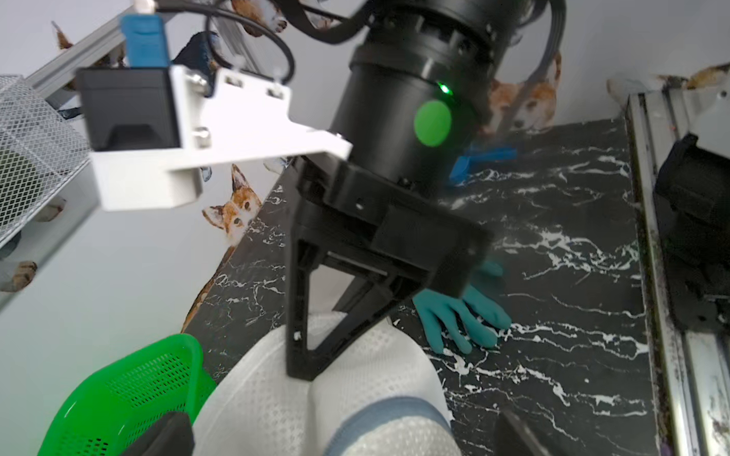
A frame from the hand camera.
Q1. How far would I have to move to get from the surface at x=485, y=339 to the surface at x=422, y=144 in a straight line? Answer in cm. Reply in plain English.
A1. I get 34.5cm.

Q2. How far into the scene is the surface at x=485, y=339, counting from the camera? Answer in cm. Reply in plain English.
A2. Around 42.6cm.

Q3. When you look at this picture and think about how far things are from the camera, which would you say is nearer, the surface at x=422, y=144 or the surface at x=541, y=119? Reply in plain English.
A3. The surface at x=422, y=144.

Q4. What depth does the camera see the surface at x=366, y=443 at? Answer in cm. Reply in plain English.
A4. About 13.8cm from the camera.

Q5. Estimate depth: the surface at x=634, y=167. Answer in cm. Reply in plain English.
A5. Estimated at 53.2cm.

Q6. What distance separates the surface at x=179, y=134 from the camera? Answer in cm. Reply in plain English.
A6. Roughly 11.9cm.

Q7. Determine whether the surface at x=308, y=225 is located at a distance greater than 35cm from the camera.
A7. no

